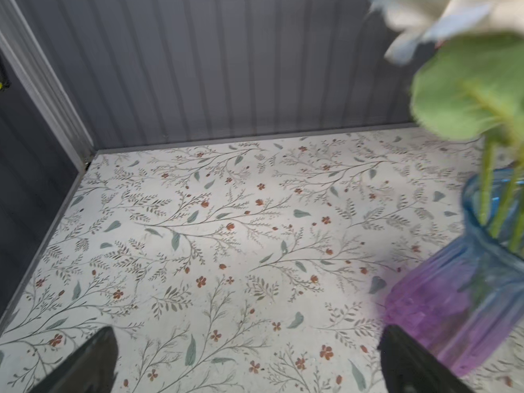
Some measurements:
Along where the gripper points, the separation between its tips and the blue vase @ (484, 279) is 97 mm.
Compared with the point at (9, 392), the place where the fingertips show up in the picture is higher.
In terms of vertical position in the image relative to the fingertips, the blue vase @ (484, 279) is further up.
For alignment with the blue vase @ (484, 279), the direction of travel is right.
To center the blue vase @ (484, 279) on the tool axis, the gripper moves 191 mm to the right and 69 mm down.
